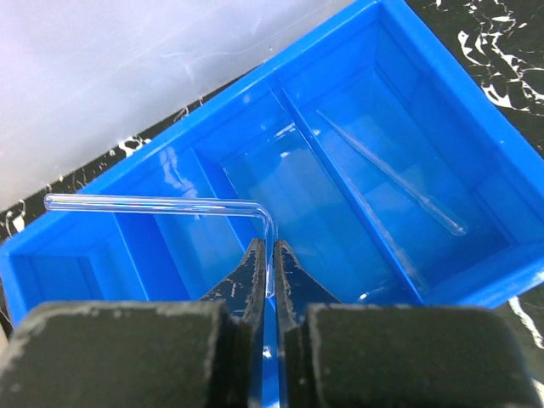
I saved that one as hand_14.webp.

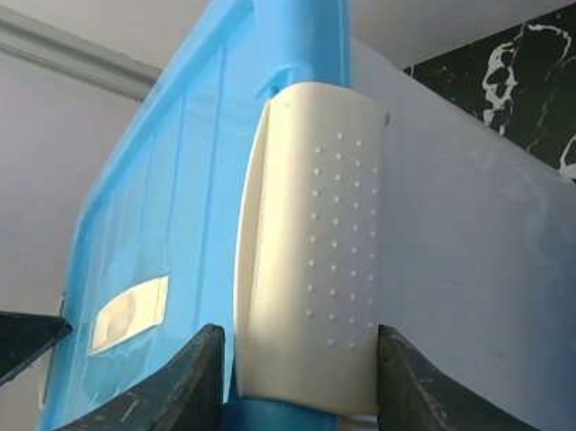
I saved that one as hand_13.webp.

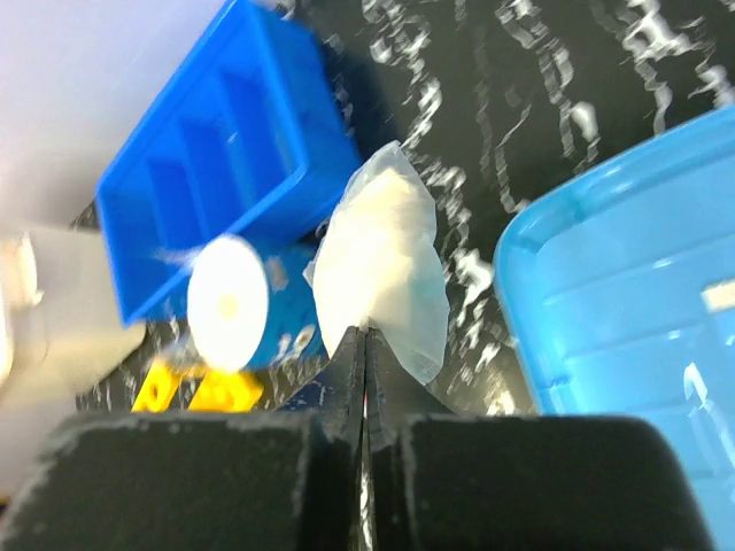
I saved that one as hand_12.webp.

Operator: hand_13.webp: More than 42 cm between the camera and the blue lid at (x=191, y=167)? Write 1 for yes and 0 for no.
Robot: 0
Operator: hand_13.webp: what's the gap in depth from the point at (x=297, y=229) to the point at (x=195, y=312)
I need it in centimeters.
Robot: Depth difference is 4.6 cm.
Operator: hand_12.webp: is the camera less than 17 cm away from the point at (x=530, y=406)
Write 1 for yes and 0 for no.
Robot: 0
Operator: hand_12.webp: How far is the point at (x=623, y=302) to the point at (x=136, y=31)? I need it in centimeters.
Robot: The distance is about 53.4 cm.
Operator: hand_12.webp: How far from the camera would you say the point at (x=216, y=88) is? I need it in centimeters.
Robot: About 47.8 cm.
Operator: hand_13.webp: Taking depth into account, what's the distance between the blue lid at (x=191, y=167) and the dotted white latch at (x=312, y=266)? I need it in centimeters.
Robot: I'd say 10.0 cm.
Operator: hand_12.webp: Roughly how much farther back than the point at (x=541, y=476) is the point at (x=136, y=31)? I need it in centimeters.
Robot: About 44.4 cm.
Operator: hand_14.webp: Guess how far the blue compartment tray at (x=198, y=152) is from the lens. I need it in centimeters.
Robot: It's roughly 26.1 cm from the lens.
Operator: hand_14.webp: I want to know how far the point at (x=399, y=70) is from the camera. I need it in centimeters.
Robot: Roughly 24.4 cm.
